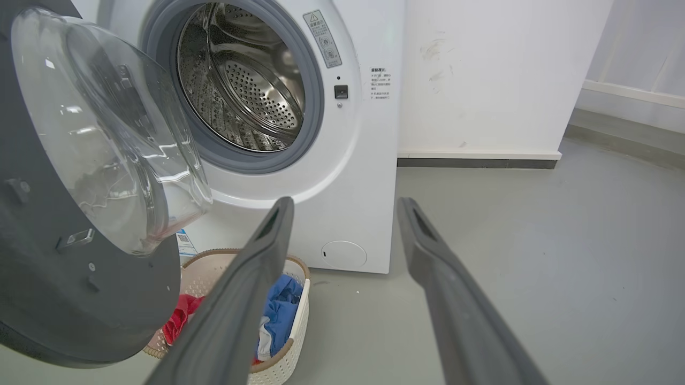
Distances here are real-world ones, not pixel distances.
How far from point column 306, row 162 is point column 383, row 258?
Estimated: 0.302 meters.
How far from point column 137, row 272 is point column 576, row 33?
Estimated: 1.228 meters.
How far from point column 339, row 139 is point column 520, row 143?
Estimated: 0.895 meters.
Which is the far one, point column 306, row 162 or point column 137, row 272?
Point column 306, row 162, it's more distant.
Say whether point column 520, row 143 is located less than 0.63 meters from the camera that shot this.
no
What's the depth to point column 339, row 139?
Close to 0.490 meters.
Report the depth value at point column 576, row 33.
Its depth is about 0.794 meters.
